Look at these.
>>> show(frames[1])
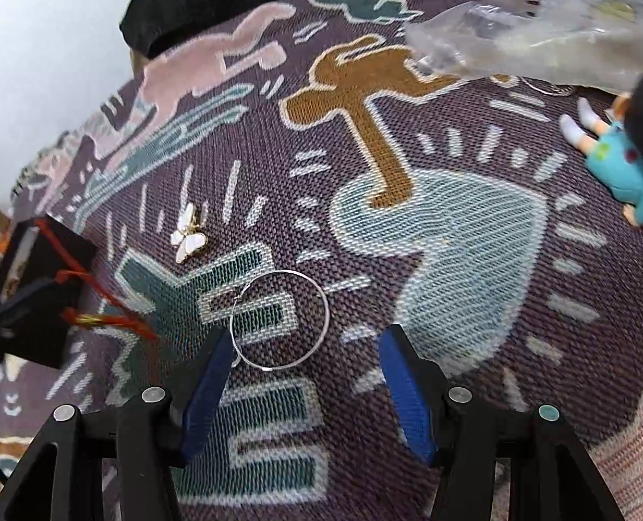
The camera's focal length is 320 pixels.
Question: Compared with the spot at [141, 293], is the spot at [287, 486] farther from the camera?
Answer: No.

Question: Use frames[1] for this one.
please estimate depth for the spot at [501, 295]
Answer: 125 mm.

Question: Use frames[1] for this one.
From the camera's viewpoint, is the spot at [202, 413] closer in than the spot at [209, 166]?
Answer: Yes.

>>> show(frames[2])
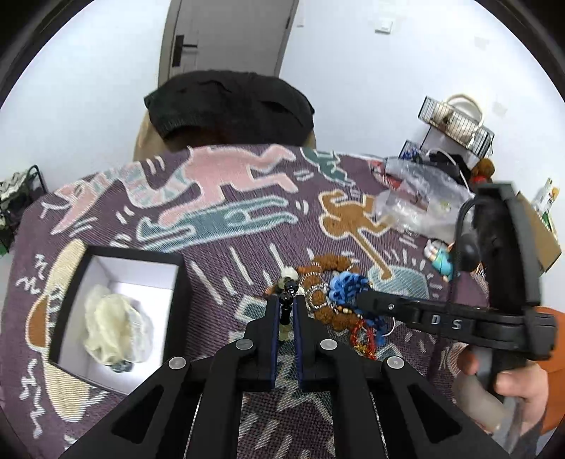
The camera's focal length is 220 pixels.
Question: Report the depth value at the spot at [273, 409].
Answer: 144 mm.

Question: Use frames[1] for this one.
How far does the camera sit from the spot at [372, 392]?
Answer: 126 mm.

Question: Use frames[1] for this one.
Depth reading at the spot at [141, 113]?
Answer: 325 mm.

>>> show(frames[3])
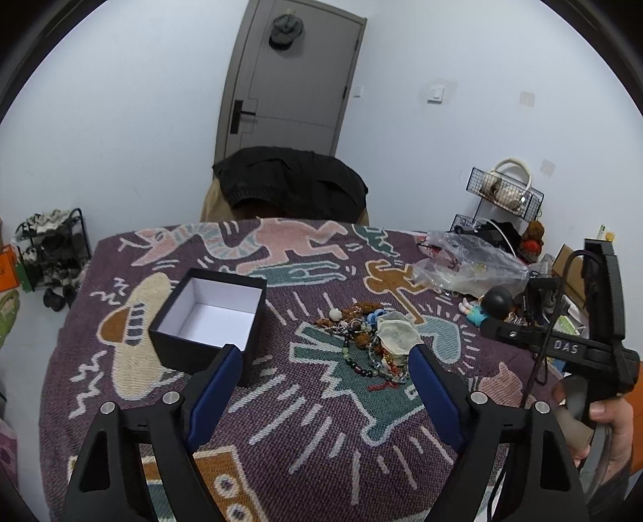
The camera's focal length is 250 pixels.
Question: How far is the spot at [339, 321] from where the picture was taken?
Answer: 345 mm.

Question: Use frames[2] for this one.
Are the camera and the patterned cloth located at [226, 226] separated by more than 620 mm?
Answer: No.

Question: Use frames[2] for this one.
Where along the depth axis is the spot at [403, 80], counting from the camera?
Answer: 634 mm.

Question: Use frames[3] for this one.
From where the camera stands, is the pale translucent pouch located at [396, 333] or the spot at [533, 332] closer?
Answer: The spot at [533, 332].

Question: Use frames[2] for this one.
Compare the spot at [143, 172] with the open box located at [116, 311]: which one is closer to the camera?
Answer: The open box located at [116, 311].

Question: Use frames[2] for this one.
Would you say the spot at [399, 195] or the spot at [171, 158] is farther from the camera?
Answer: The spot at [399, 195].

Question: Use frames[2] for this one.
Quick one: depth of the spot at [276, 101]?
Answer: 496 mm.

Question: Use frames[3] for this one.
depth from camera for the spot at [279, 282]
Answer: 396 mm.

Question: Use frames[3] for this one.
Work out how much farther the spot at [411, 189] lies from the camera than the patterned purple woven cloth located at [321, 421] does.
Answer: 950 mm.

